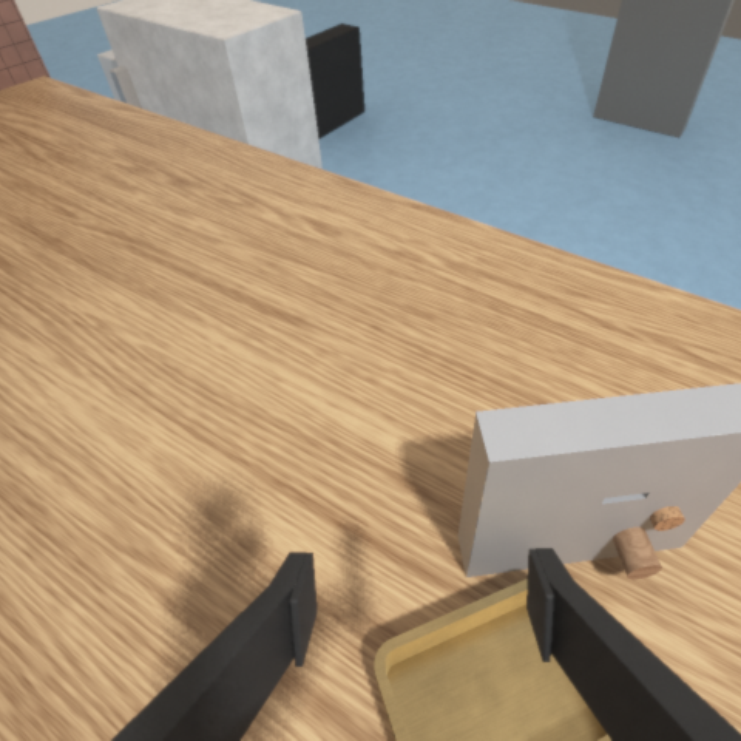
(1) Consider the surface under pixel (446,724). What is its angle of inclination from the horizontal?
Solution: 0 deg
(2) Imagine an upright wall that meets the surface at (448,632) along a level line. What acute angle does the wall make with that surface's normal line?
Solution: 88 deg
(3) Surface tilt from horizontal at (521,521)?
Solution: 90 deg
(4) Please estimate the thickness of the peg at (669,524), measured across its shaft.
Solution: 0.9 inches
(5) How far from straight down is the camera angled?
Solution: 42 deg
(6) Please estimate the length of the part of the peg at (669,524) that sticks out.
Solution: 0.3 inches
